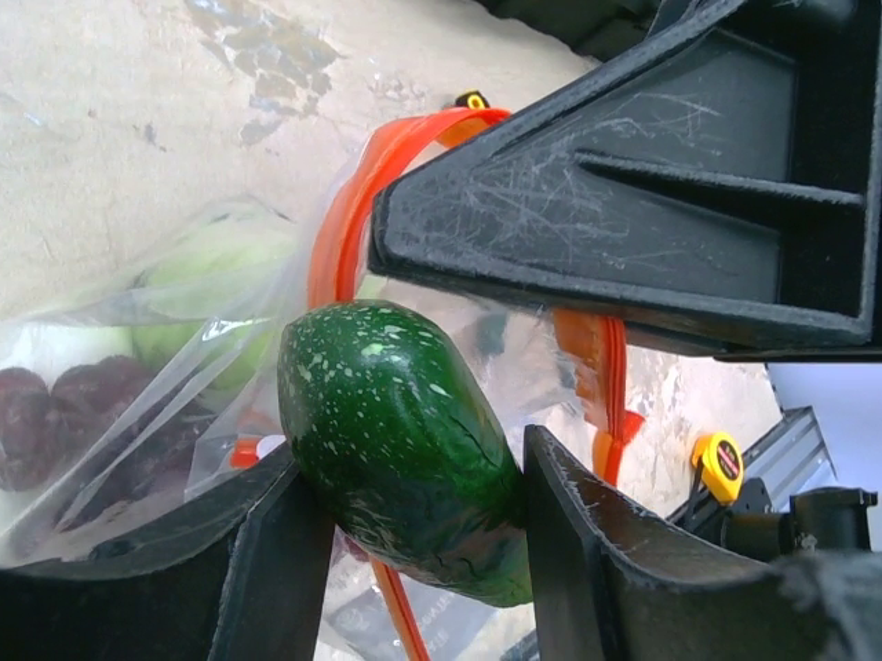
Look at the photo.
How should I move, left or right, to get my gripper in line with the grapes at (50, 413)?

left

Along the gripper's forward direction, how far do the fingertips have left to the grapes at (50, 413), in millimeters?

72 mm

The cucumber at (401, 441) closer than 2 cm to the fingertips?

no

